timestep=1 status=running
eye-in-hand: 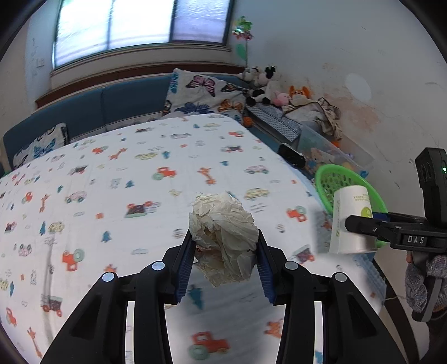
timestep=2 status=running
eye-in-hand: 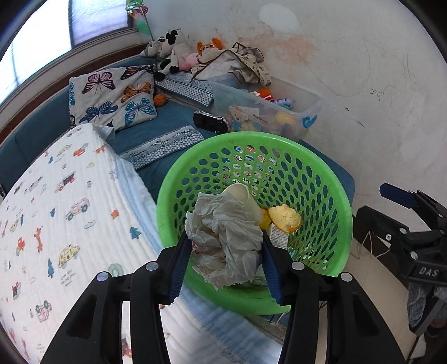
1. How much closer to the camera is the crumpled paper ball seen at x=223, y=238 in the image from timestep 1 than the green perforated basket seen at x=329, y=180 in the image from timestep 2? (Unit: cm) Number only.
14.6
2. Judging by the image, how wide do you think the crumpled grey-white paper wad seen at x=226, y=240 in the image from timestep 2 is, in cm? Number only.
4.2
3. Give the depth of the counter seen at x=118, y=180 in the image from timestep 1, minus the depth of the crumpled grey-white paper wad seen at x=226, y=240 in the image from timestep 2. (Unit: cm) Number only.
19.2
